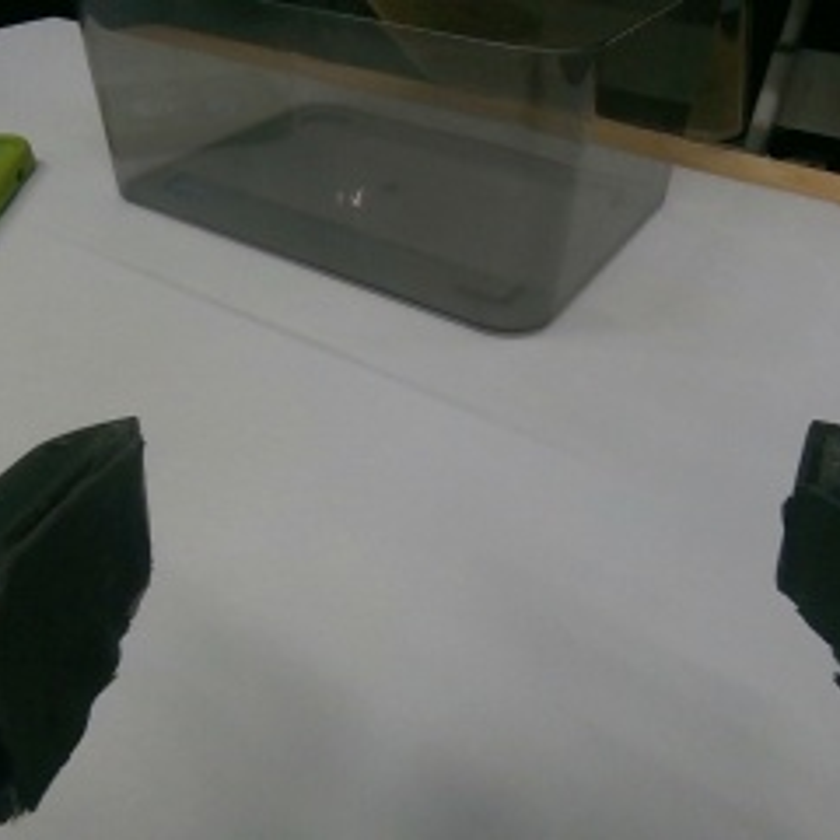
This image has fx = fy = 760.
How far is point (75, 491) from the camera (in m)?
0.073
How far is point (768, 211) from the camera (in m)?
0.363
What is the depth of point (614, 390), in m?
0.255
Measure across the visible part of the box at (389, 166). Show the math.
Physical size: about 24.3 cm
Endpoints: (117, 166), (666, 166)
Size in pixels = 666 - 117 = 549 px
